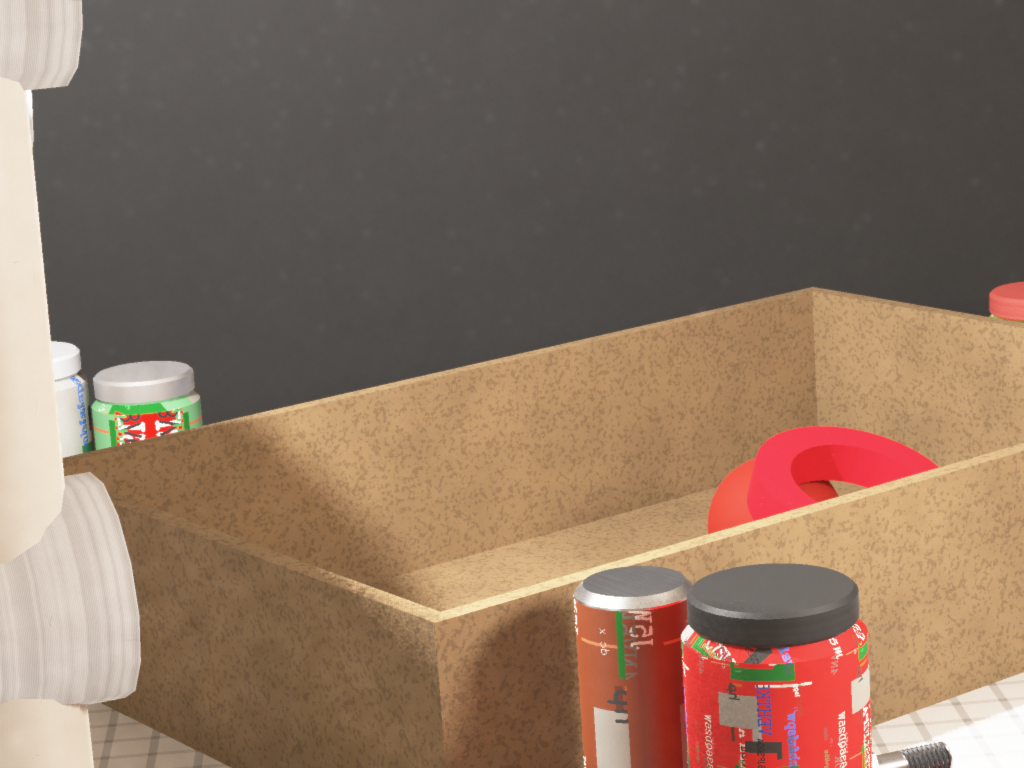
| farther-by pixel (607, 230) vs the jar located at (776, 670) | 3 feet. |
| farther-by pixel (424, 353) vs pixel (450, 648) | 3 feet. |
| farther-by pixel (149, 594) vs pixel (41, 748) | 1 foot. |
| measured depth of pixel (874, 438) | 5 feet. |
| pixel (429, 509) depth value | 6 feet. |
| pixel (874, 438) to pixel (429, 509) dist | 1 foot. |
